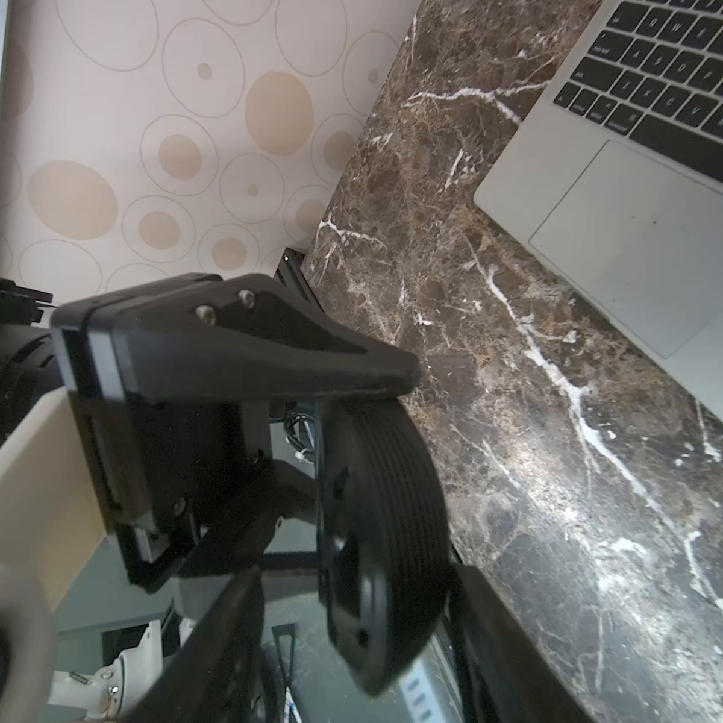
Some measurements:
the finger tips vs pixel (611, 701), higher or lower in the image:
higher
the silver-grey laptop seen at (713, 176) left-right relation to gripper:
right
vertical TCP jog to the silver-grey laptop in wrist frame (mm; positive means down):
-71
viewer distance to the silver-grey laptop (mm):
243
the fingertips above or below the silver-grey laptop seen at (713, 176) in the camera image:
below
